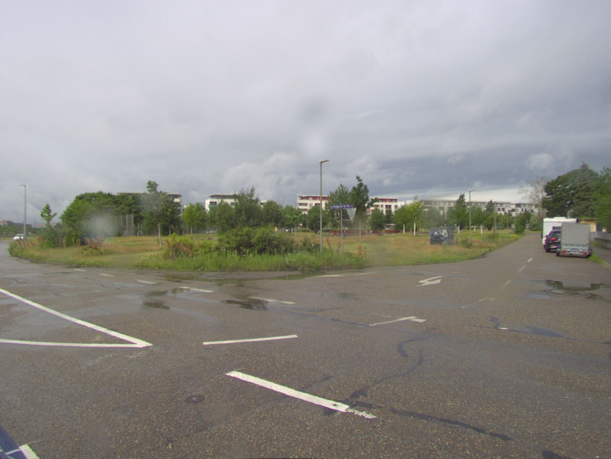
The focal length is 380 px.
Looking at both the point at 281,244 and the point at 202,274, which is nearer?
the point at 202,274

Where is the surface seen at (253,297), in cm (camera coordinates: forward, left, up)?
(1855, 256, -322)

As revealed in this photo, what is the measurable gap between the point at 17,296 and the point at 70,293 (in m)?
1.24

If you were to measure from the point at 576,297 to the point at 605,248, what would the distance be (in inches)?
1204

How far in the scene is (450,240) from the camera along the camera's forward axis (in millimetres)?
33730

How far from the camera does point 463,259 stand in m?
24.4

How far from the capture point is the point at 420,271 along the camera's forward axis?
16.8 m

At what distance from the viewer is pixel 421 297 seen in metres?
9.54

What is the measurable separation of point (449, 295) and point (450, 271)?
6.96 metres

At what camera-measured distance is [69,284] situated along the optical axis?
1286cm

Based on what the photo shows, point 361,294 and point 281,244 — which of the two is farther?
point 281,244

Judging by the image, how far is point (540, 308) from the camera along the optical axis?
8002 mm

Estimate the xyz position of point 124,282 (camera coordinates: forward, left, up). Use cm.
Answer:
(1315, 642, -183)

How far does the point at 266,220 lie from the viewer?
22466 millimetres

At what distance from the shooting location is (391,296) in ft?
31.9

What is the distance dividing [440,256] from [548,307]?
18.9 m

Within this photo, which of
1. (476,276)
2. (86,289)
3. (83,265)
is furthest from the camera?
(83,265)

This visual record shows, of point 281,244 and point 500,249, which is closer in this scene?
point 281,244

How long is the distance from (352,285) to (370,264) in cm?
739

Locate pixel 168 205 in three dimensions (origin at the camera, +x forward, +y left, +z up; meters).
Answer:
(32.00, 11.75, 2.02)

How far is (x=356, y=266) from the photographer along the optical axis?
1863 cm

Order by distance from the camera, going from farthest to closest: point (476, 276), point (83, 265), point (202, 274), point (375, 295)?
point (83, 265), point (202, 274), point (476, 276), point (375, 295)

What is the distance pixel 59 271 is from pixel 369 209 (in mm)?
27753
